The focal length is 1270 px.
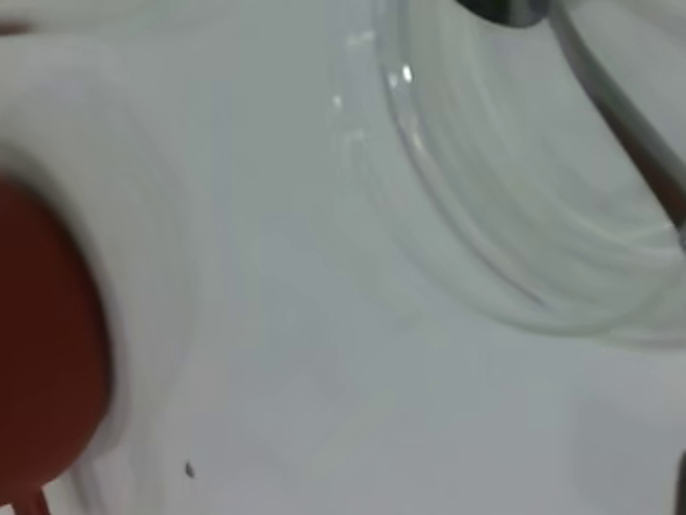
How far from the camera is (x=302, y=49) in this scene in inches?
9.48

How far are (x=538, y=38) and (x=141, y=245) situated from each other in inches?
5.68

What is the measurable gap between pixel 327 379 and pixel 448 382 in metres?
0.04

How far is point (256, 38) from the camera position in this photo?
251 mm

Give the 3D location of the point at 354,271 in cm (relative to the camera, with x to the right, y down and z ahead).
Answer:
(0.2, 0.3, 25.0)

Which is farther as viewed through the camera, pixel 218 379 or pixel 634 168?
pixel 218 379

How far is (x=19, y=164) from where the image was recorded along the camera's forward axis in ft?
1.14

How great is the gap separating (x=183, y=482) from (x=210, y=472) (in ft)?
0.05

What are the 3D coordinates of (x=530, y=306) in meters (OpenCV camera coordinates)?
(0.032, 0.008, 0.216)

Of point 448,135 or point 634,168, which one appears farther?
point 448,135

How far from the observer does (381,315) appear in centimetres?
24.8

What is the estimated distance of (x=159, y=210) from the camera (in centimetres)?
30.0

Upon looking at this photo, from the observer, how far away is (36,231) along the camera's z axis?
12.97 inches

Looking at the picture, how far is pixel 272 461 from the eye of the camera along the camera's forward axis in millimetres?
296

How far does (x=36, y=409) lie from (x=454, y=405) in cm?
13.0

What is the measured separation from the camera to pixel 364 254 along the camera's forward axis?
0.25 m

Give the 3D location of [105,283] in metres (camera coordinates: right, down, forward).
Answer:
(-0.061, 0.007, 0.331)

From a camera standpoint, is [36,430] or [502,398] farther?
[36,430]

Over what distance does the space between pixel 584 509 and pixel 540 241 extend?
4.8 centimetres

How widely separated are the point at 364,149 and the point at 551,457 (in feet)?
0.21

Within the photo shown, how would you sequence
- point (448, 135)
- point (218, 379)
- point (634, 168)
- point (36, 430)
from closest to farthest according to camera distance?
1. point (634, 168)
2. point (448, 135)
3. point (218, 379)
4. point (36, 430)

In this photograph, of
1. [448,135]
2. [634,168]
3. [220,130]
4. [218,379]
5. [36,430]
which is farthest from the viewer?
[36,430]

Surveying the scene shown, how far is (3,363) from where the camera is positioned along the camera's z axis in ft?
1.04
